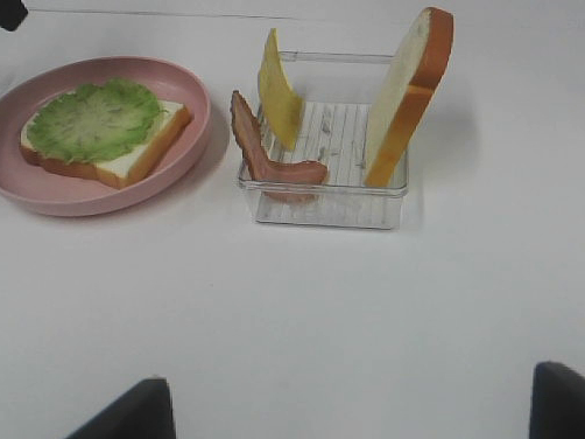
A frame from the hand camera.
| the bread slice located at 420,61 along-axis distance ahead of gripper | 34.4 cm |
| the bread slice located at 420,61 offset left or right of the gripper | Right: 6.2 cm |
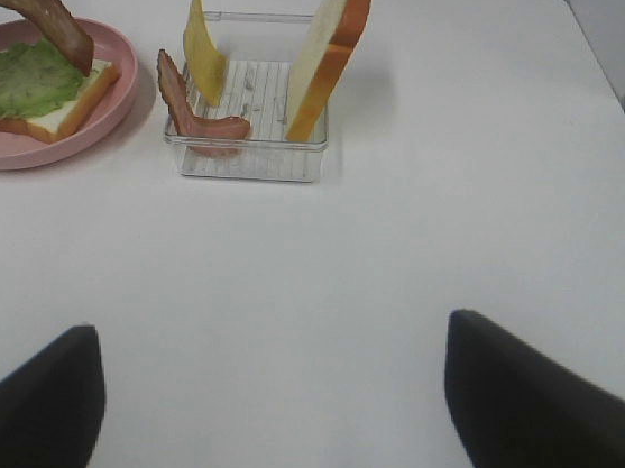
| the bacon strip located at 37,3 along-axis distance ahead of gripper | 39.4 cm |
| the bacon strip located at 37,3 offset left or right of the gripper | Left: 17.8 cm |
